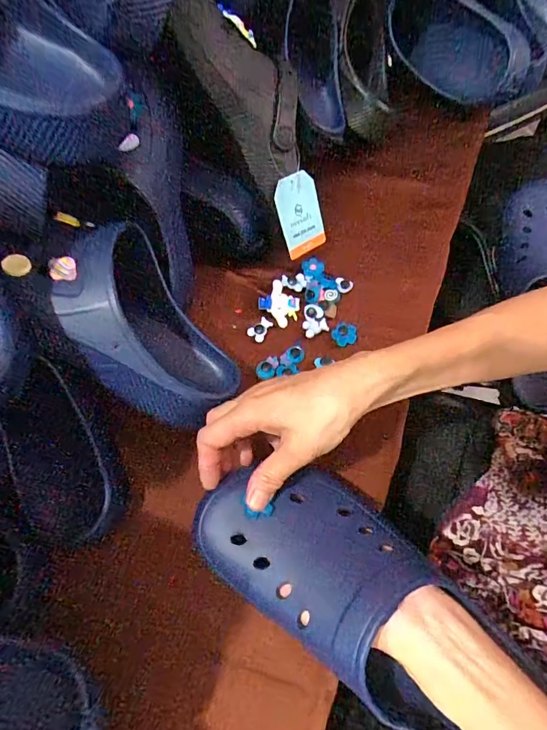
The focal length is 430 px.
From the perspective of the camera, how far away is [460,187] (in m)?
0.575

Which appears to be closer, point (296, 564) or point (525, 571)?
point (296, 564)

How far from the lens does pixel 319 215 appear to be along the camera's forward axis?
467mm

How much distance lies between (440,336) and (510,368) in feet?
0.218

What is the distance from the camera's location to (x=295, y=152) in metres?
0.435

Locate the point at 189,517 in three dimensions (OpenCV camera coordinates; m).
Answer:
(-0.077, 0.141, 0.398)

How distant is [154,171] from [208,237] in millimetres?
81

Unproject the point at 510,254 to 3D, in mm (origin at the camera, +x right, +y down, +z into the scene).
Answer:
(335, -156, 614)

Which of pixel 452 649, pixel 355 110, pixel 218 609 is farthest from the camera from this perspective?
pixel 355 110

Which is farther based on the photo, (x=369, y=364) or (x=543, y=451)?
(x=543, y=451)

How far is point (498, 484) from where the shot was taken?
436mm

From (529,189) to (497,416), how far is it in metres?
0.363

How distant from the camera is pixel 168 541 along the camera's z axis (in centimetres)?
38.6

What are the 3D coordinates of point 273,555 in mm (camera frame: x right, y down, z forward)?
(0, 131, 298)

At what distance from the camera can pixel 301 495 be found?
0.324 m

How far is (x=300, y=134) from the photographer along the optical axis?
1.632ft

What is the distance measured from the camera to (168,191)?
43.6 centimetres

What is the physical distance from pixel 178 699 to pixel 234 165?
1.520 ft

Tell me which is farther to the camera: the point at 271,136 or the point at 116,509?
the point at 271,136

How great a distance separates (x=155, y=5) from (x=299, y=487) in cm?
40.0

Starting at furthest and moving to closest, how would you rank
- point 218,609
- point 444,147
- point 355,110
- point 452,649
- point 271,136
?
1. point 444,147
2. point 355,110
3. point 271,136
4. point 218,609
5. point 452,649

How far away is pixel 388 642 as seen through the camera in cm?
27.0

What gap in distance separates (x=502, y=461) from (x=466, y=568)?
0.368 feet
